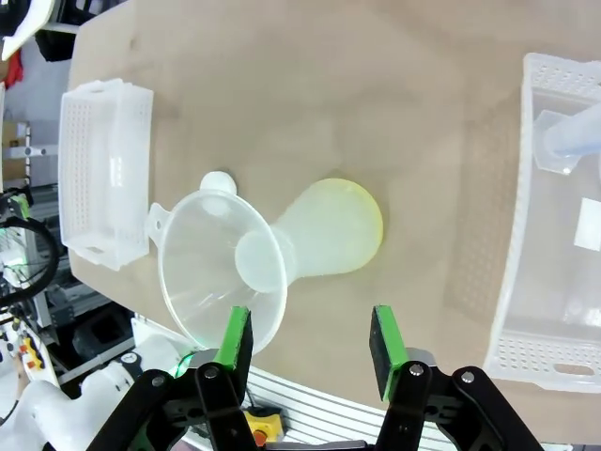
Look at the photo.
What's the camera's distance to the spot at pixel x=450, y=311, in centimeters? 34.4 cm
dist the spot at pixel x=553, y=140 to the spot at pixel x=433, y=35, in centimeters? 16.4 cm
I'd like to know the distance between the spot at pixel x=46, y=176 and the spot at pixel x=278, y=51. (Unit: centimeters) 322.9 cm
